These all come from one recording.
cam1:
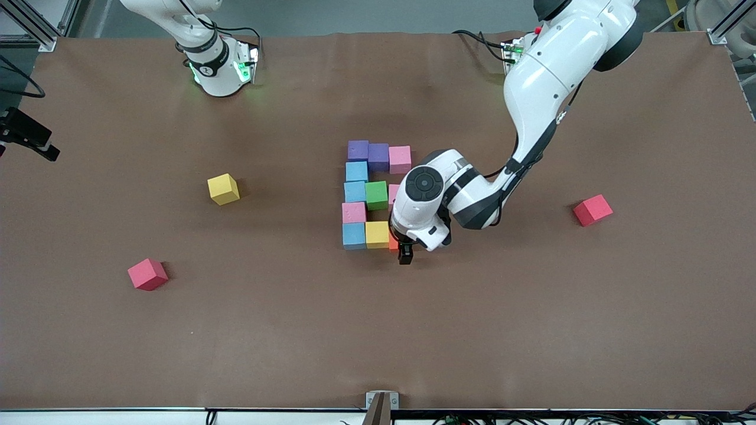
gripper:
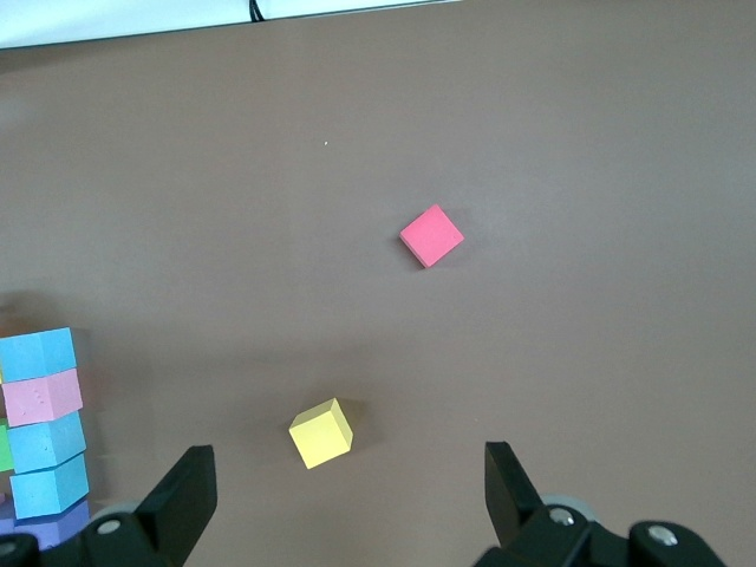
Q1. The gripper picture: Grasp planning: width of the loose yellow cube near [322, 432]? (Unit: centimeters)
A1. roughly 7.6 centimetres

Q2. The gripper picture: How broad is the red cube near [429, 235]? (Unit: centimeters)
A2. roughly 6.4 centimetres

